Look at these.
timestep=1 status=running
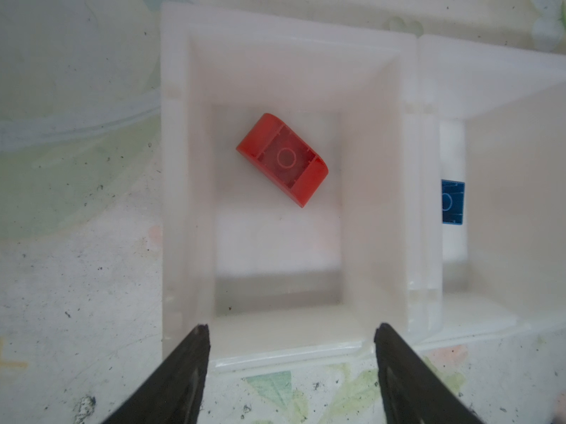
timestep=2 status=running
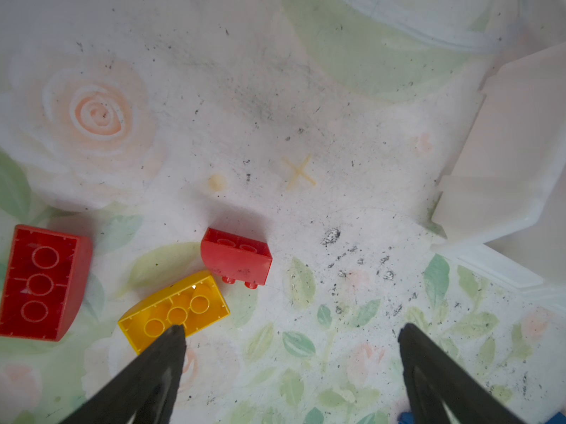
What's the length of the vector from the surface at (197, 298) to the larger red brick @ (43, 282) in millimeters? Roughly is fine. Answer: Around 88 millimeters
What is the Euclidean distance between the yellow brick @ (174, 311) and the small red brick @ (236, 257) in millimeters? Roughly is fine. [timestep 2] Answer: Around 57 millimeters
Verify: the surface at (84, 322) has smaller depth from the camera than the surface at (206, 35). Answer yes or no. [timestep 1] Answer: No
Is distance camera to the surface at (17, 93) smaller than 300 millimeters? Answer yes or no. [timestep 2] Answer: Yes
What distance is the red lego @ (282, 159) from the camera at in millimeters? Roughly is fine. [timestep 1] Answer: Around 161 millimeters
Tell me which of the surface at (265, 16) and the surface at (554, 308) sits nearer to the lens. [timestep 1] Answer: The surface at (265, 16)
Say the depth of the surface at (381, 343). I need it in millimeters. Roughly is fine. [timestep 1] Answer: Around 93 millimeters
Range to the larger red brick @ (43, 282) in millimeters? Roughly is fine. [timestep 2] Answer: Around 151 millimeters
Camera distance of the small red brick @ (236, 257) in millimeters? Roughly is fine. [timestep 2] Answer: Around 158 millimeters
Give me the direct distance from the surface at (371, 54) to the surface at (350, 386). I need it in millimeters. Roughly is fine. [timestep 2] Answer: Around 279 millimeters
